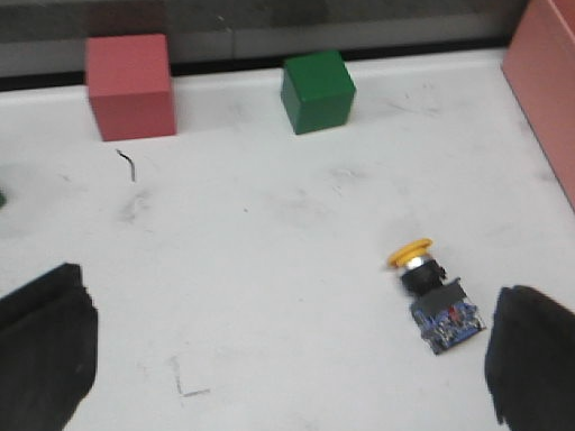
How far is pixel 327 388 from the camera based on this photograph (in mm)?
382

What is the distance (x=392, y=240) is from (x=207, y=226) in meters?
0.146

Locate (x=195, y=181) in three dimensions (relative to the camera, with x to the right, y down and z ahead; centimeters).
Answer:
(-7.4, -2.8, 44.8)

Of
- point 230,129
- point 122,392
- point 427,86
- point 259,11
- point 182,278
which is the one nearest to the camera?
point 122,392

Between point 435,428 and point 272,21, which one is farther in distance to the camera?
point 272,21

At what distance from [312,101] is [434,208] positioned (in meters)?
0.133

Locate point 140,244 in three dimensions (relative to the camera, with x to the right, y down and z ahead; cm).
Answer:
(-11.0, 2.1, 42.0)

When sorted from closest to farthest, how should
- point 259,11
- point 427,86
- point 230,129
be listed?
point 259,11, point 230,129, point 427,86

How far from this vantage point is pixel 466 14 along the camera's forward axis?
48.1 cm

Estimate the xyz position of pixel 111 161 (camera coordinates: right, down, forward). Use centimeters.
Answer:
(-14.2, -4.4, 45.1)

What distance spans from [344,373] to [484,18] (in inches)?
13.71

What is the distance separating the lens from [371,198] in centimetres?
45.3

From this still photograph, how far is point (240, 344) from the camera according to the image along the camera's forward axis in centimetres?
39.1

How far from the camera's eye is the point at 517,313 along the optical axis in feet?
0.300

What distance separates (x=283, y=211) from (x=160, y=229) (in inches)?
3.79

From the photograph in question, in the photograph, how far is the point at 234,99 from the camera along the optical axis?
1.604 ft

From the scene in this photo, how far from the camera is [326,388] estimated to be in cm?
38.1

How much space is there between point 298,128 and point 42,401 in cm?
39.5

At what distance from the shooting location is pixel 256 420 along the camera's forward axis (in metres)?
0.369

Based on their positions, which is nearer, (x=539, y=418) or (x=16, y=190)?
(x=539, y=418)

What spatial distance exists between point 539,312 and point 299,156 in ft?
1.272

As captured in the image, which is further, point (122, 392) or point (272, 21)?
point (272, 21)

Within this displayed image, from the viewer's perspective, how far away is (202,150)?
1.516ft
